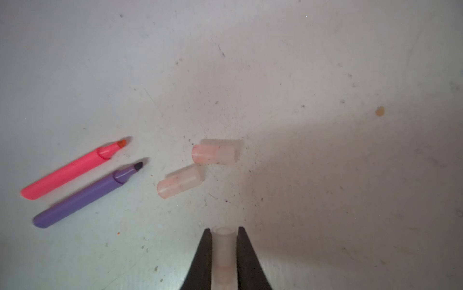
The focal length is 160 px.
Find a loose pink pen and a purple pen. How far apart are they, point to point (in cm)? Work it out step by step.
Loose pink pen: at (72, 169), depth: about 16.0 cm
Purple pen: at (87, 196), depth: about 15.1 cm
Gap across the image: about 3.1 cm
Depth gap = 16.0 - 15.1 = 0.9 cm
Total distance = sqrt(gap across the image^2 + depth gap^2) = sqrt(3.1^2 + 0.9^2) = 3.2 cm
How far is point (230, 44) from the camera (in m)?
0.163
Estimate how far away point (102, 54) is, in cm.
19.5
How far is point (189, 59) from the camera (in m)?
0.169
